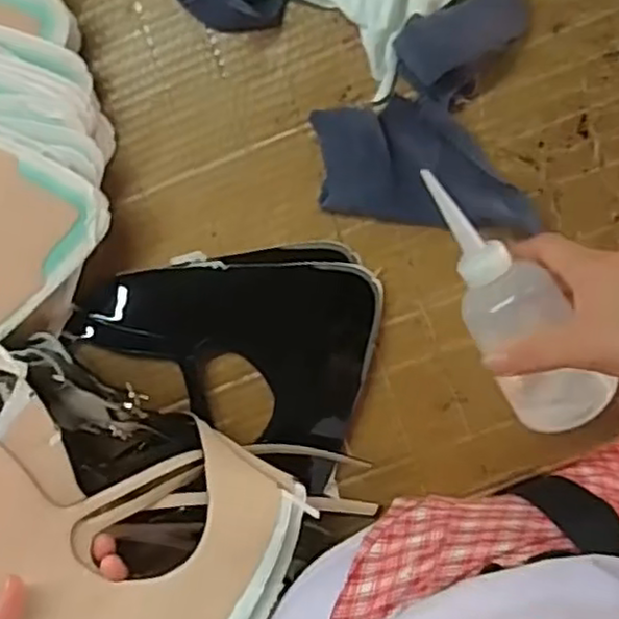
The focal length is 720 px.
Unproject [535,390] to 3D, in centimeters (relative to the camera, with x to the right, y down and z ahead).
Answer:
(13.9, 5.0, 44.5)

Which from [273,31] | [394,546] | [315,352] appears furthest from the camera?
[315,352]

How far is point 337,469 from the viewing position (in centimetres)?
50.7

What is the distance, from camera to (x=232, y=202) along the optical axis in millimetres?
504

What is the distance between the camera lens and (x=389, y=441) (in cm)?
50.3

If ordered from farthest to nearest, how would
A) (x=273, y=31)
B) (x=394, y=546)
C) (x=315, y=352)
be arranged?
(x=315, y=352) → (x=273, y=31) → (x=394, y=546)

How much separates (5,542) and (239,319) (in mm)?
453

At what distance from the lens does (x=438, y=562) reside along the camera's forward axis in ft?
1.27

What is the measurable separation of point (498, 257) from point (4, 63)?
1.086 ft

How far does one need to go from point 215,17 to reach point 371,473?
0.33 m

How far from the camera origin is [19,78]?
45.8cm

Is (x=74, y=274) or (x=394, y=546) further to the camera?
(x=74, y=274)

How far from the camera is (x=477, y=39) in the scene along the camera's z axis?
1.486 ft

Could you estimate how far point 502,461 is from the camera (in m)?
0.50

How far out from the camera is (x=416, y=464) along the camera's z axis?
0.50m

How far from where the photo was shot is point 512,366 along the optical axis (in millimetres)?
405

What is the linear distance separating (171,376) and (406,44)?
0.906ft

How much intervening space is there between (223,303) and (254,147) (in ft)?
1.17

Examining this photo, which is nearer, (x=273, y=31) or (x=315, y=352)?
(x=273, y=31)

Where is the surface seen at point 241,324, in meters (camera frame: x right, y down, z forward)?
(-0.079, 0.017, 0.836)

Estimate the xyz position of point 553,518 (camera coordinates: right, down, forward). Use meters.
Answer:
(0.139, 0.119, 0.411)

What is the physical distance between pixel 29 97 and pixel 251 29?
5.93 inches

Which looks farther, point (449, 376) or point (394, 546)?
point (449, 376)
